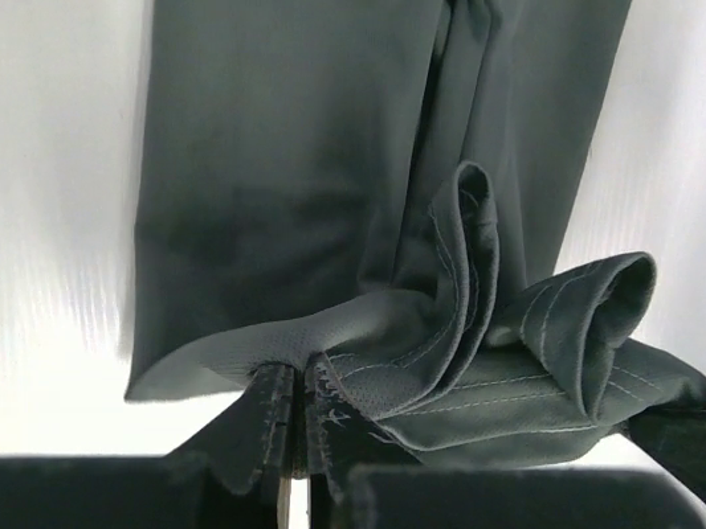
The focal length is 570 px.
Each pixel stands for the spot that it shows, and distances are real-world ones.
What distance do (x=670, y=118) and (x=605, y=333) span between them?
0.19 m

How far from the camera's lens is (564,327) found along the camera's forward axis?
17.1 cm

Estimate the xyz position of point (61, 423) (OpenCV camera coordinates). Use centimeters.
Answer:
(-13.4, 7.3, 24.7)

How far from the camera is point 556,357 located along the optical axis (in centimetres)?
17.3

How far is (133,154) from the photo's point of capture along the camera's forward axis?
23.2 centimetres

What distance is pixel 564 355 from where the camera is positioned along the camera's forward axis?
0.17m

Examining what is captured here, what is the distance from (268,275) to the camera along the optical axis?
0.841 feet

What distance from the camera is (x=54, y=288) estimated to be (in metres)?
0.23

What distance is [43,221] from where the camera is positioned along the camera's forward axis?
0.742 ft

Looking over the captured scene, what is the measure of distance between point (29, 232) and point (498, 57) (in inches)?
8.63

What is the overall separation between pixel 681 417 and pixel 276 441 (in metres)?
0.16

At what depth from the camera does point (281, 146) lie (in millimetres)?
249

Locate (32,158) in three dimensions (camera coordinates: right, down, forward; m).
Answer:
(-0.129, -0.043, 0.220)

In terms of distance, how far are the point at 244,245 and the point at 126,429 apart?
104mm

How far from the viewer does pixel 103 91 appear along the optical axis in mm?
223

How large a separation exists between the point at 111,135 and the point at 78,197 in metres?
0.03

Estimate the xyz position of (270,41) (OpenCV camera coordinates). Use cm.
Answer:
(-3.5, -9.2, 23.8)

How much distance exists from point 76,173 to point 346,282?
0.13m

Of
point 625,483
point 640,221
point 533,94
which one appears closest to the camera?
point 625,483

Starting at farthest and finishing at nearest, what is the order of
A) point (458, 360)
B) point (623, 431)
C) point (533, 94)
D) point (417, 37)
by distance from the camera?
1. point (533, 94)
2. point (417, 37)
3. point (623, 431)
4. point (458, 360)

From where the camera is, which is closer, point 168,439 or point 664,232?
point 168,439

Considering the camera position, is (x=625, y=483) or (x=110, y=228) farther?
(x=110, y=228)

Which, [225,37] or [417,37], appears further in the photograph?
[417,37]
